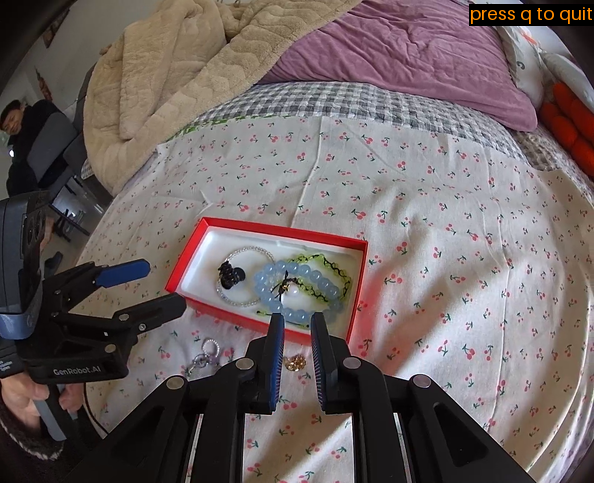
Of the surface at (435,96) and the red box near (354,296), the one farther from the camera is the surface at (435,96).
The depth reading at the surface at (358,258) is 0.20 metres.
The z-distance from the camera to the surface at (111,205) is 0.47 metres.
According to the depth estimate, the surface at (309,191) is 0.29 metres from the camera.
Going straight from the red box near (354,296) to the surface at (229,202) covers 0.23 metres.
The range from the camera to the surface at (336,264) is 0.21 metres.
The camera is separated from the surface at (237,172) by 0.33 metres.
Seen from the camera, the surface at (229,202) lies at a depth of 0.31 metres.
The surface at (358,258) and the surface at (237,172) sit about 0.24 metres from each other.
